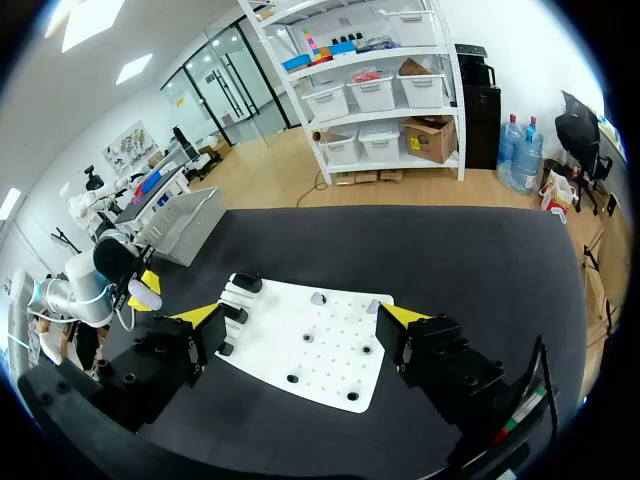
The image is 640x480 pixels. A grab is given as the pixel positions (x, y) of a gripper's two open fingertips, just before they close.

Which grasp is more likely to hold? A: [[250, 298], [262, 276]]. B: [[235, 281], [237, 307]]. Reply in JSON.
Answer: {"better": "A", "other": "slips"}

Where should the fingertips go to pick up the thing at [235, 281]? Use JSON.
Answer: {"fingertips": [[253, 272], [256, 299]]}

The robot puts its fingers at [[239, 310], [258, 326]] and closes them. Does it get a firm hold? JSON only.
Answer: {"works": true}

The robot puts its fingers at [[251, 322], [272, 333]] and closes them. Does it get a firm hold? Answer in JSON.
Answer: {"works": false, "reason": "finger_hits_object"}

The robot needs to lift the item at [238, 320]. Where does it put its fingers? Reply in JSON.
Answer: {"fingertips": [[236, 327], [257, 313]]}

